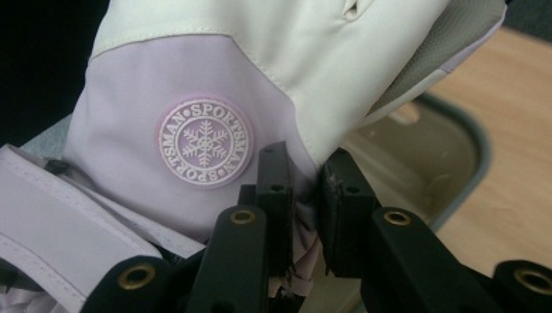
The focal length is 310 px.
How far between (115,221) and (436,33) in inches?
4.44

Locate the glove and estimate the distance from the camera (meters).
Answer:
(255,71), 0.088 meters

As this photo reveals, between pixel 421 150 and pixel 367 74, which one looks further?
pixel 421 150

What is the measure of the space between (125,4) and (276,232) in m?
0.078

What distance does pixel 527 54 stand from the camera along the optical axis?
1.032 feet

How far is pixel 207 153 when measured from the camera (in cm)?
9.1

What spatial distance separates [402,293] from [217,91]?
2.57 inches

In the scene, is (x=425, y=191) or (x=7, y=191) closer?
(x=7, y=191)

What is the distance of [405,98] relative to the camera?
0.101m

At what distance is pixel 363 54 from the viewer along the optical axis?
0.082m

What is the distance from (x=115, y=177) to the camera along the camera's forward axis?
0.306 feet

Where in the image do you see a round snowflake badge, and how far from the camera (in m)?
[204,142], 0.089 m

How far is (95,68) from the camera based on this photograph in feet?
0.289

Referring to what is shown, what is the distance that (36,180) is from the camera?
8.9 centimetres

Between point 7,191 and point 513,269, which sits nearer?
point 513,269

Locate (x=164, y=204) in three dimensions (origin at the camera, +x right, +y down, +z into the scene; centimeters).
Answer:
(-3.4, 1.5, 9.4)

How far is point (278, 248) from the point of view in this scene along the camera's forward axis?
7.8 cm

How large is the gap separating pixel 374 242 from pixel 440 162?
186 millimetres

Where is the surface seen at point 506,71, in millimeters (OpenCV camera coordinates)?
(229, -85, 308)
